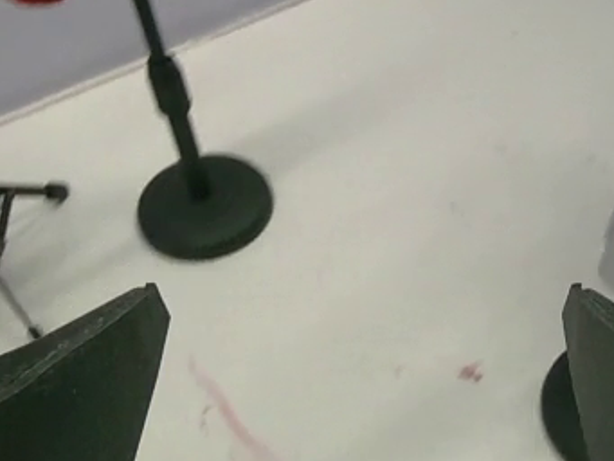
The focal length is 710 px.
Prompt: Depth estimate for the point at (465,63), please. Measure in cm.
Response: Roughly 69.4cm.

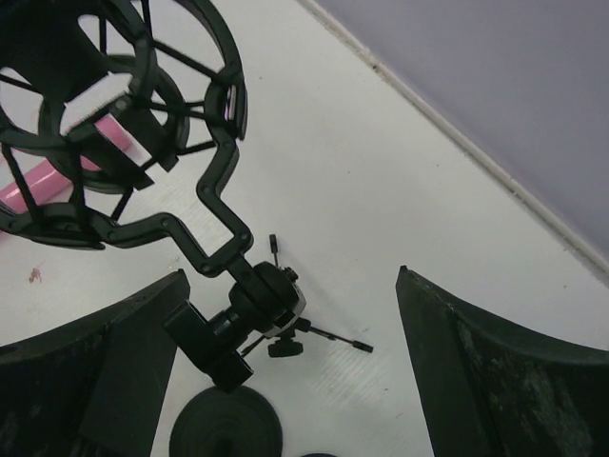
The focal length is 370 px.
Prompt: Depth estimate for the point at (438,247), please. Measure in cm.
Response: Roughly 43.2cm.

